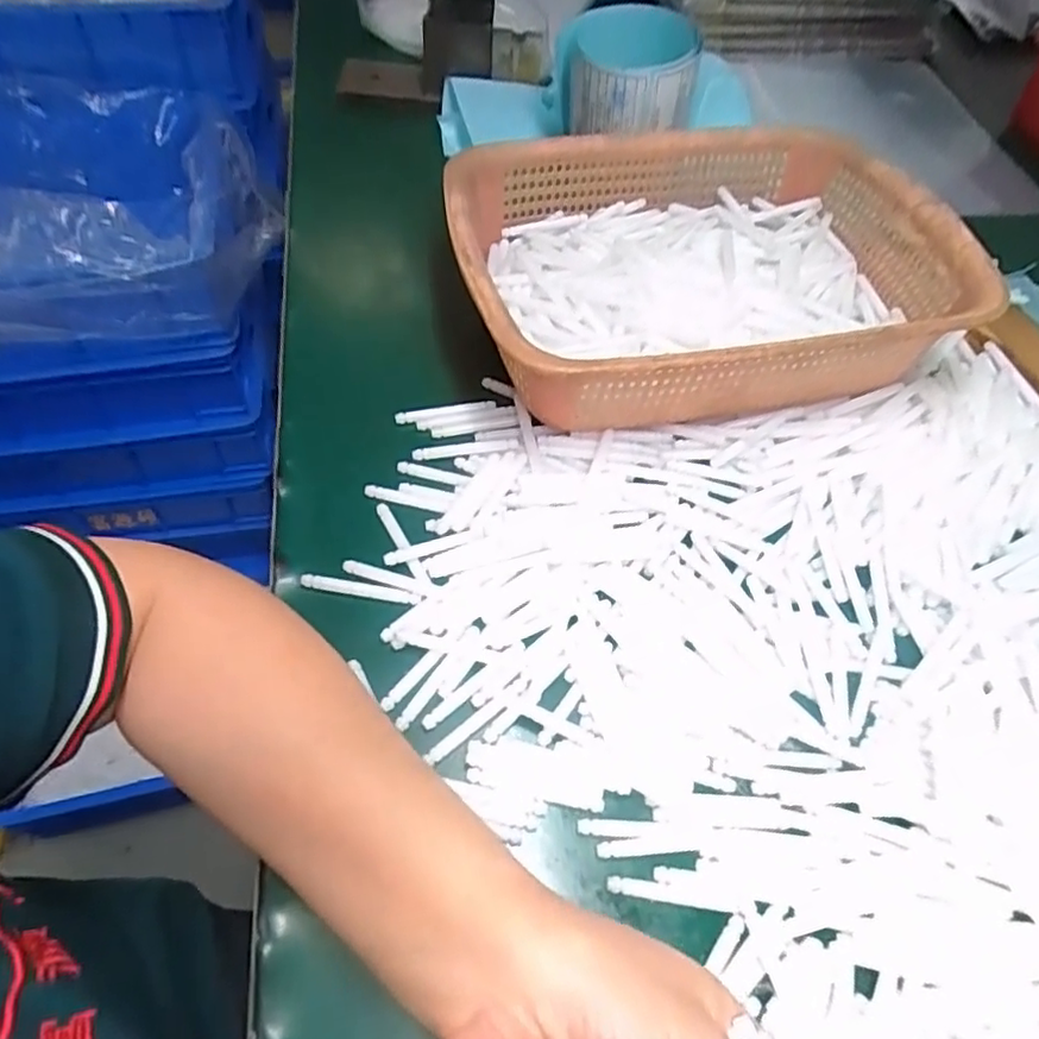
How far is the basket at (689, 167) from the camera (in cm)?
43.2
